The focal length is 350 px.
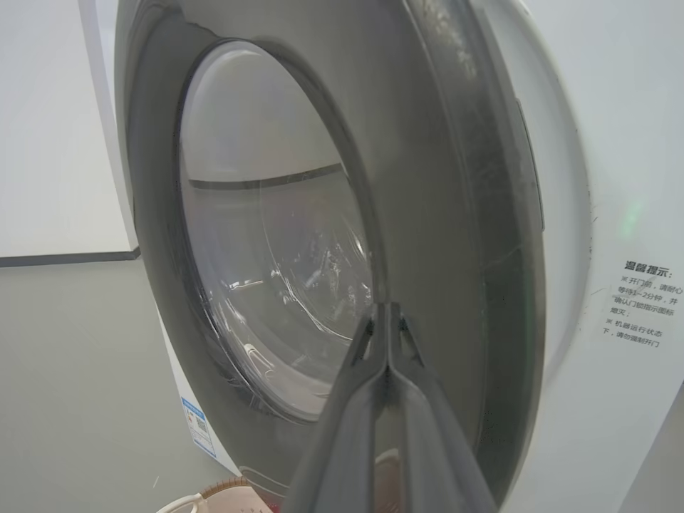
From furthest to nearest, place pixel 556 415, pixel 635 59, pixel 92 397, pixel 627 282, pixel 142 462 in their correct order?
1. pixel 92 397
2. pixel 142 462
3. pixel 556 415
4. pixel 627 282
5. pixel 635 59

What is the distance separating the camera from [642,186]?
0.509ft

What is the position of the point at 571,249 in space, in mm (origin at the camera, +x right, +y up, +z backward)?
(136, 4, -196)

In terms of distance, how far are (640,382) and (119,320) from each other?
1.211 m

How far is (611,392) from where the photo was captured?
0.616 feet

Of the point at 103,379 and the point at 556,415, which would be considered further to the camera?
the point at 103,379

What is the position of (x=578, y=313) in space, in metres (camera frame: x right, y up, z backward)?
(0.143, -0.034, -0.199)

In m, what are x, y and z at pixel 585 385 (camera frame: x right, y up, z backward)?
(0.149, -0.080, -0.201)

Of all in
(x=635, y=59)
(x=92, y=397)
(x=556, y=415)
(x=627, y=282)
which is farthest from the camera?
(x=92, y=397)

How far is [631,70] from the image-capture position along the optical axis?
0.145m

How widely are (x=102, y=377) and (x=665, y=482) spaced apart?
1169mm

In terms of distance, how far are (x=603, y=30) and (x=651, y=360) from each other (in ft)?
0.547

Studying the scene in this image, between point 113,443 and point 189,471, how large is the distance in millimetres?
177

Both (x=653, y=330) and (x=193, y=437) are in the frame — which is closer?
(x=653, y=330)

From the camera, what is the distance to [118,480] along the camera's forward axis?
1.999 feet

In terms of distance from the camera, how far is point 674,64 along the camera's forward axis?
0.440 feet

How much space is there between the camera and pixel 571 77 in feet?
0.535

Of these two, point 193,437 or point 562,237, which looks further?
point 193,437

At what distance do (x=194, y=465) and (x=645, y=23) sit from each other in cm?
78.7

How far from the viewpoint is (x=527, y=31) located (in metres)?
0.169

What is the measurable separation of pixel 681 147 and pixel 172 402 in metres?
0.888

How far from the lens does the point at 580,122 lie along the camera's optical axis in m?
0.170

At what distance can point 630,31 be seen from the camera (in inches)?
5.54
